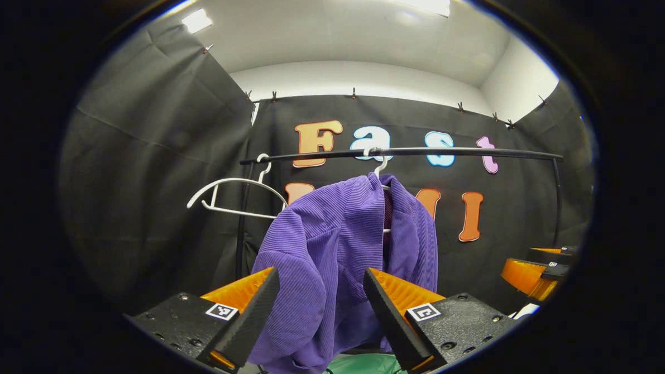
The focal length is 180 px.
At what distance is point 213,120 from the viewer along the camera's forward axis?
697 millimetres

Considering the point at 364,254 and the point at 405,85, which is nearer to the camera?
the point at 364,254

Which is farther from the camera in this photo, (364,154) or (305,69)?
(305,69)

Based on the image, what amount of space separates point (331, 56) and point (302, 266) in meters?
2.281

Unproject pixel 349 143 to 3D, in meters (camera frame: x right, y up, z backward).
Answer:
(0.088, 0.254, -0.896)

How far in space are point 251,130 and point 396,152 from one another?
3.308 ft

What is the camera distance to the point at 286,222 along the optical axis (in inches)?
9.44

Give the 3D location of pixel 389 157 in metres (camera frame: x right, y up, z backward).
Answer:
(0.280, 0.162, -0.832)

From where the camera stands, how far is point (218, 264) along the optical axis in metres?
0.699

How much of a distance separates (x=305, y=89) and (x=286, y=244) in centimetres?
181.3

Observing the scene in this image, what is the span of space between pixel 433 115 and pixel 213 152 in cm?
126.2

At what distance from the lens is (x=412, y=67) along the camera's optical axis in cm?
153.1

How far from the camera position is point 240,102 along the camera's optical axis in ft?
2.943

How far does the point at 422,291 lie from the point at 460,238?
928 millimetres

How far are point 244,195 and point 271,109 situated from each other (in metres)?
0.854

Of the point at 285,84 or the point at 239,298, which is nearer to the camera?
the point at 239,298

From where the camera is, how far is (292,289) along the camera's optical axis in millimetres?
184

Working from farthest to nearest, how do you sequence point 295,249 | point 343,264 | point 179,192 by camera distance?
1. point 179,192
2. point 343,264
3. point 295,249

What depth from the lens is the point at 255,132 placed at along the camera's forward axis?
39.86 inches

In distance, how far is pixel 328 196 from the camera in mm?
281

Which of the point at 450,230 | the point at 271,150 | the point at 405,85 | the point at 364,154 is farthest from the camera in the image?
the point at 405,85

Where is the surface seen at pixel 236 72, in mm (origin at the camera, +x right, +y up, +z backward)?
(-1206, 1669, -1577)

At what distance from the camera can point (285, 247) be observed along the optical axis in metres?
0.211
